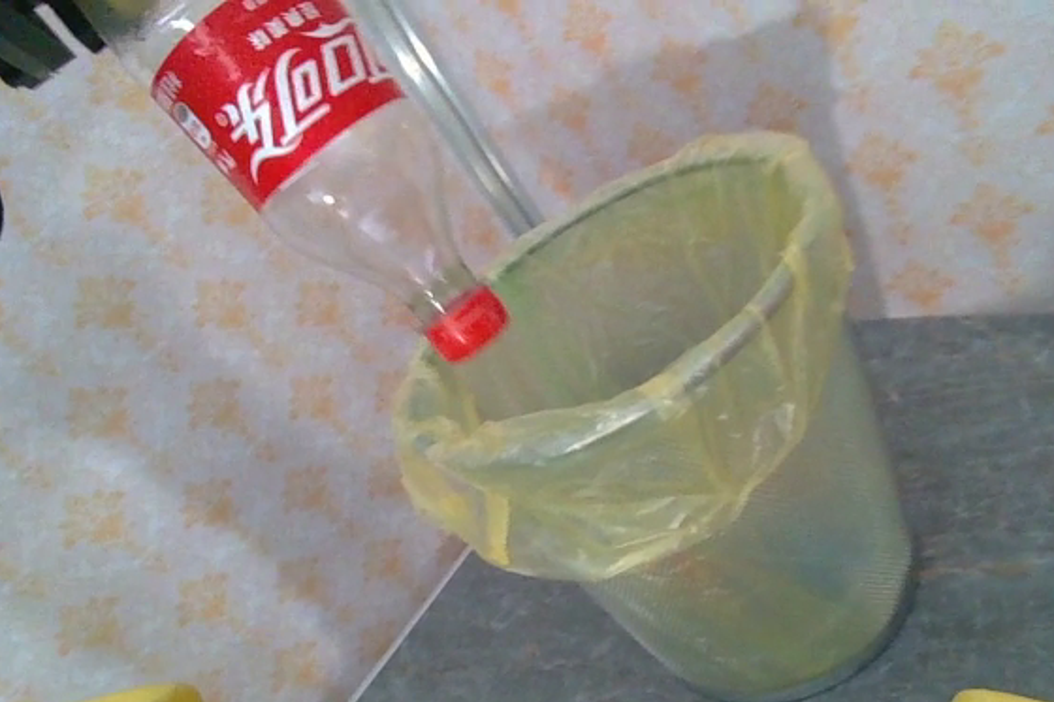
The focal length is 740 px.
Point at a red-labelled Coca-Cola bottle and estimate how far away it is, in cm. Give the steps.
Position in the image: (275, 85)
Opposite edges: (253, 202), (391, 77)
Size in the image = sqrt((391 - 253)^2 + (202 - 77)^2) = 186 px
Physical size: about 6.0 cm
Distance = focal length * physical size / size in the image = 740 * 6.0 / 186 = 23.9 cm
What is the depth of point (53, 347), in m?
0.605
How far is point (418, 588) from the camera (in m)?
0.859
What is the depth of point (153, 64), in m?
0.220
